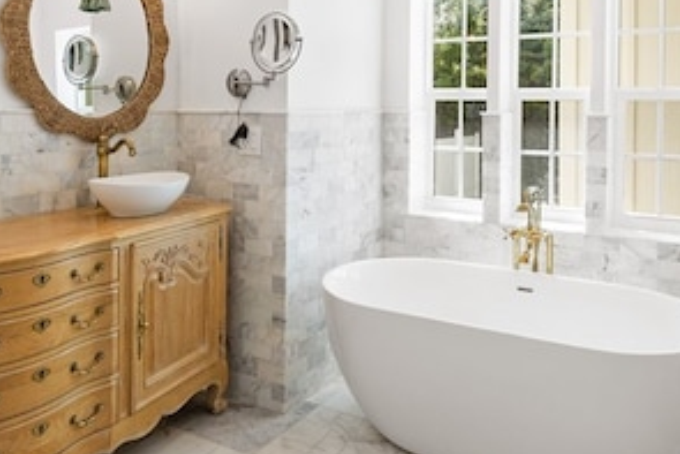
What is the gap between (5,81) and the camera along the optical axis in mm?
2366

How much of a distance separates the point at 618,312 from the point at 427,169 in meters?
1.37

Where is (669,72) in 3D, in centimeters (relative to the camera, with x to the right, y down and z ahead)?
(162, -76, 279)

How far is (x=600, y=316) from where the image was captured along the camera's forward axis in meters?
2.59

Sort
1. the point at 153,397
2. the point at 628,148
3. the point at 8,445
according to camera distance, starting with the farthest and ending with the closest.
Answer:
1. the point at 628,148
2. the point at 153,397
3. the point at 8,445

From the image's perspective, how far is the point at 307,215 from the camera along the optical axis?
292 cm

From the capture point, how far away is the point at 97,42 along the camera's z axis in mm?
2628

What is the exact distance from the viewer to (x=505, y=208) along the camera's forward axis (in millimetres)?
3237

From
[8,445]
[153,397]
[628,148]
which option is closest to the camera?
[8,445]

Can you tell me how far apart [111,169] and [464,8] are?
2.07 meters

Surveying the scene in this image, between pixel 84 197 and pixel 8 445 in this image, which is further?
pixel 84 197

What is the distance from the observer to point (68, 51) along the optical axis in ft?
8.30

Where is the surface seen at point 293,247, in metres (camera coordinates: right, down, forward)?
(-0.21, 0.07, 2.86)

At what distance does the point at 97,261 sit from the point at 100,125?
2.76 ft

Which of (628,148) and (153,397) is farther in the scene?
(628,148)

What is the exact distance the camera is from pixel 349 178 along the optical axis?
3209 mm

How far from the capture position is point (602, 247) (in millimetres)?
2920

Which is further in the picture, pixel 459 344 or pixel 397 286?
pixel 397 286

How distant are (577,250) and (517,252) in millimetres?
312

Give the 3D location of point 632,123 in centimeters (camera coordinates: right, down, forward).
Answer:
(147, -53, 290)

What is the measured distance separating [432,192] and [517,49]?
963 mm

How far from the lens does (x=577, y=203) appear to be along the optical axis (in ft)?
10.2

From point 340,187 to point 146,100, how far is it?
1054 millimetres
